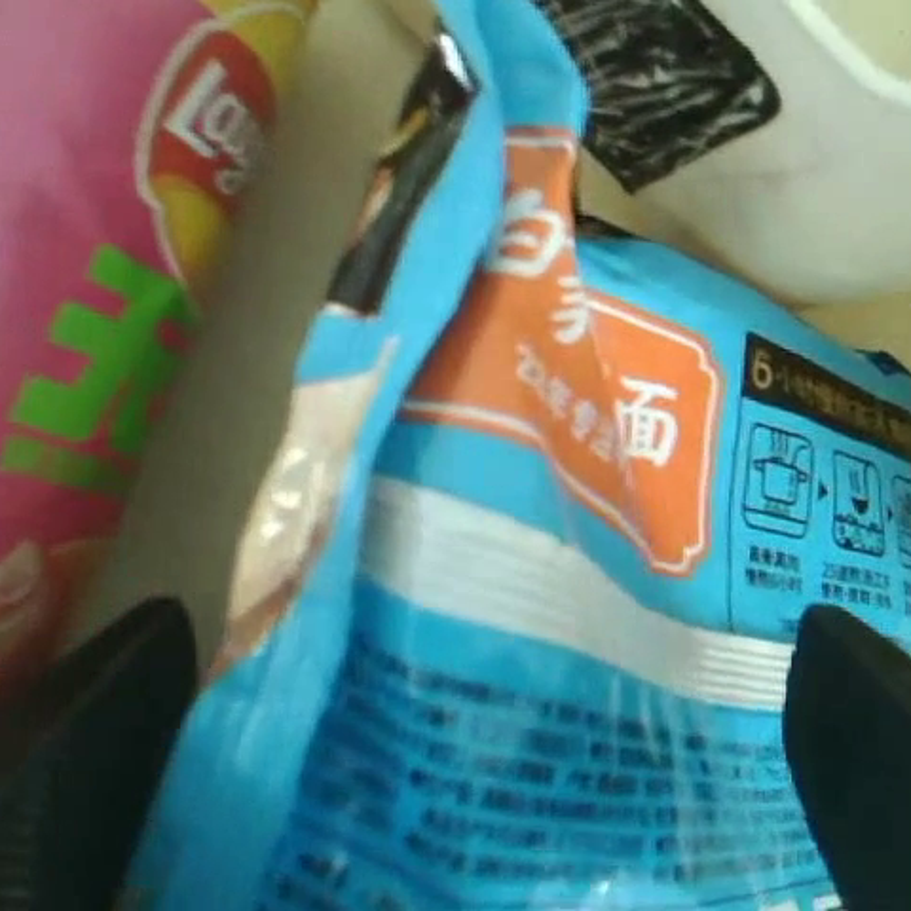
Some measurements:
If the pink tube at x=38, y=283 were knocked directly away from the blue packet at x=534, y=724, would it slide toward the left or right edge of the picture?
left

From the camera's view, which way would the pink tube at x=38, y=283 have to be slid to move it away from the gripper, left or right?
left

